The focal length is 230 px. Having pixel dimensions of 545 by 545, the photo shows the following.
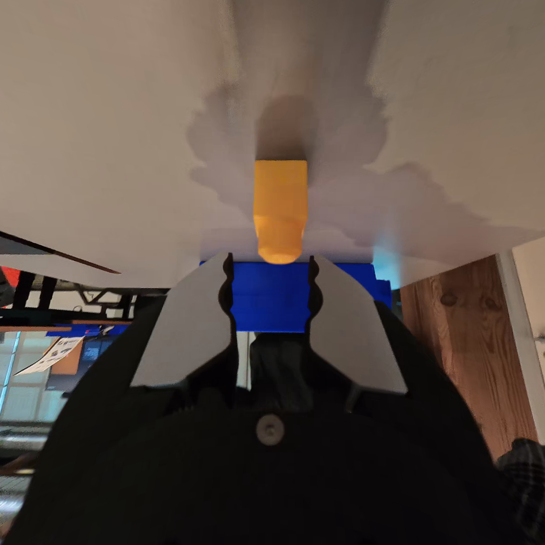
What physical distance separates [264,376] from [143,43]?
31.90 inches

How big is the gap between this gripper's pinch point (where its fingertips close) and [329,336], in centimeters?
7.7

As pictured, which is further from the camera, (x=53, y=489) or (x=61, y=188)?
(x=61, y=188)

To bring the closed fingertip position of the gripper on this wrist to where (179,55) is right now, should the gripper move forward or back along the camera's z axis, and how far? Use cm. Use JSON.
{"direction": "back", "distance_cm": 5.8}

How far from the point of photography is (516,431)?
0.497 metres

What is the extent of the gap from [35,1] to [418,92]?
0.139m

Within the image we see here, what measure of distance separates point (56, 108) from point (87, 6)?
55 mm

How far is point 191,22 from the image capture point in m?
0.076

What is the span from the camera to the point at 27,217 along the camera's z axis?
0.216 meters

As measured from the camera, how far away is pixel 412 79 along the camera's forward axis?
0.093 meters

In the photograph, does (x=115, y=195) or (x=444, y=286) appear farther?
(x=444, y=286)

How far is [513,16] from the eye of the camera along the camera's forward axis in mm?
74

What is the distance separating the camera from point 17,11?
0.243 ft

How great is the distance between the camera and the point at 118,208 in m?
0.199

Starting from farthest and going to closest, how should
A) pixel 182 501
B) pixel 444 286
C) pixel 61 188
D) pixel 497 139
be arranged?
pixel 444 286 → pixel 61 188 → pixel 497 139 → pixel 182 501

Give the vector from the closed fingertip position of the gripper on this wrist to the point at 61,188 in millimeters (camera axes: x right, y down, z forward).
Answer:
(-156, -53, 26)

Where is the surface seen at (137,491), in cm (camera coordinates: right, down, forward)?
(-2.4, 3.9, 4.1)

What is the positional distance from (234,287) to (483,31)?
0.991ft

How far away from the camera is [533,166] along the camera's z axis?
14.1 cm

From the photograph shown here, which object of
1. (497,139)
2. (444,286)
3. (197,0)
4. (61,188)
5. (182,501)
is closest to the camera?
(182,501)

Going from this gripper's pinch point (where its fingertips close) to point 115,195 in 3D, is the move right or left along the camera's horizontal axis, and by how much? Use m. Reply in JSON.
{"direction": "left", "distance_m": 0.121}

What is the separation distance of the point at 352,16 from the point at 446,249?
0.287 metres

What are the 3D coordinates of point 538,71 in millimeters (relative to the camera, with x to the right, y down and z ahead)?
(104, -79, 89)

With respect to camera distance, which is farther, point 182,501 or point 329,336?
point 329,336

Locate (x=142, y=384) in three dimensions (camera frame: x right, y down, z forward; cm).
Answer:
(-3.5, 3.0, 6.1)

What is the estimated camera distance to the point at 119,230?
0.243m

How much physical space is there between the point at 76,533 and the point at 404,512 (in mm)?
54
